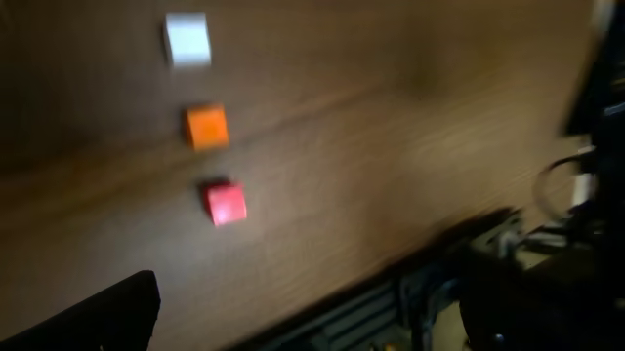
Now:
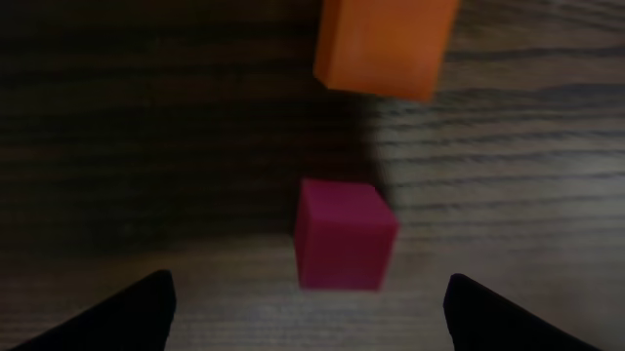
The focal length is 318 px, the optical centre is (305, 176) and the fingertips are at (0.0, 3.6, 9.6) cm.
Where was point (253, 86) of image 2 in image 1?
[169, 160]
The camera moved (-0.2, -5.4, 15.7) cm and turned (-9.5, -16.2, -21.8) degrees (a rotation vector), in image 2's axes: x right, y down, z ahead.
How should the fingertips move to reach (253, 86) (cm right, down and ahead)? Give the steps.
In image 1: (169, 160)
Lens distortion: small, but the shift is too small to rely on once the turn is undone
Depth by eye ≈ 9.4 cm
Right of the camera = (x − centre x) × depth ÷ focal length = (253 − 305) × 9.4 ÷ 318 = -1.5 cm
Down from the camera = (y − centre y) × depth ÷ focal length = (86 − 176) × 9.4 ÷ 318 = -2.7 cm
From the fingertips = (right, down, depth) − fingertips = (-1.5, -2.7, 9.4) − (0.0, 3.6, 9.6) = (-1.5, -6.3, -0.2) cm
Would the fingertips close on that exact spot? no
